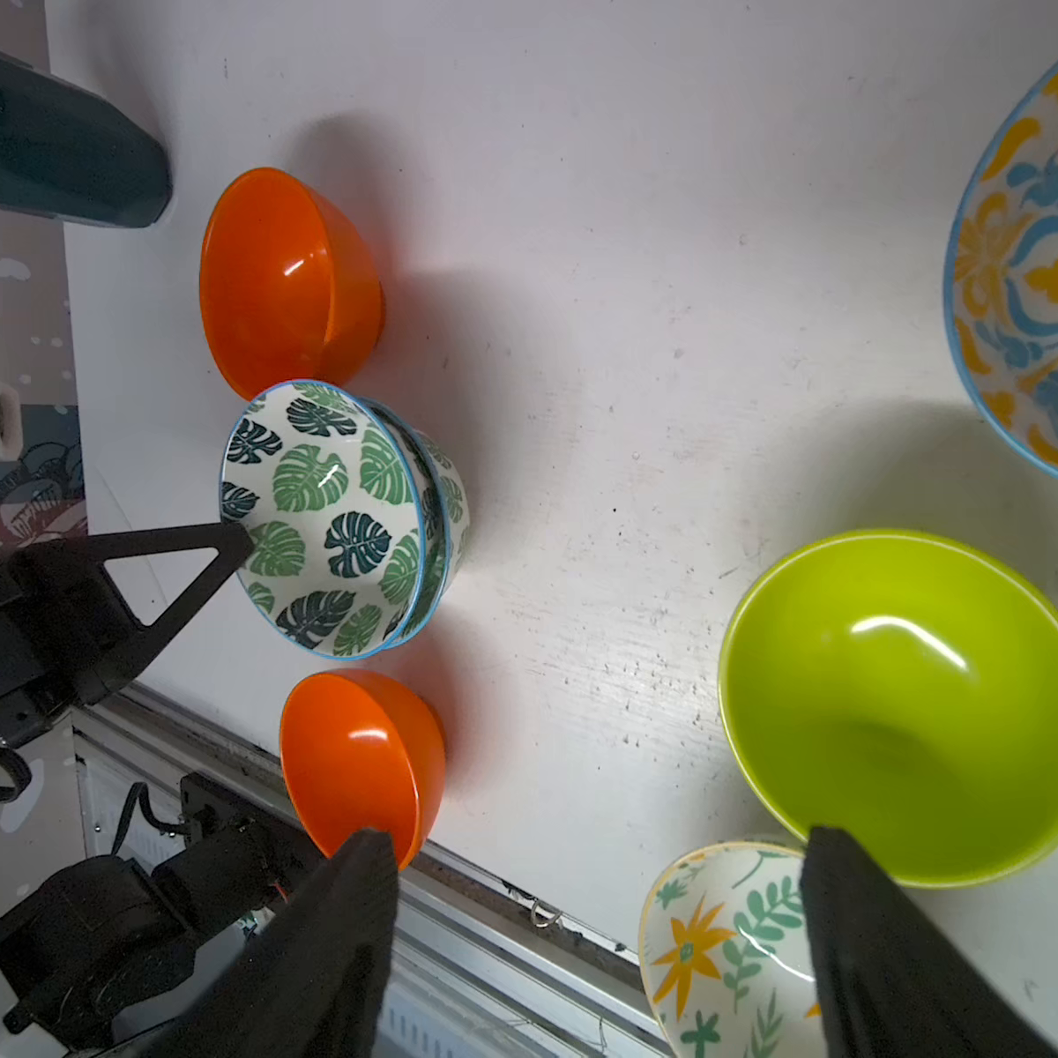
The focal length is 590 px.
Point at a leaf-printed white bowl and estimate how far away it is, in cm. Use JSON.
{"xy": [316, 472], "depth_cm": 29.8}
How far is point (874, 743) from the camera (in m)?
0.230
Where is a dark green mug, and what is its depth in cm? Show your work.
Position in the image: (16, 141)
Edges: (0, 206), (55, 78)
Apparent size = √((55 − 0)² + (206 − 78)²) = 139 px
True size ≈ 8.1 cm
Distance = focal length × true size / apparent size = 590 × 8.1 / 139 = 34.4 cm
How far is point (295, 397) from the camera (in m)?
0.268
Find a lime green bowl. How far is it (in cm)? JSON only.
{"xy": [909, 696], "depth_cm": 22.8}
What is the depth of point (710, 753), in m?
0.282
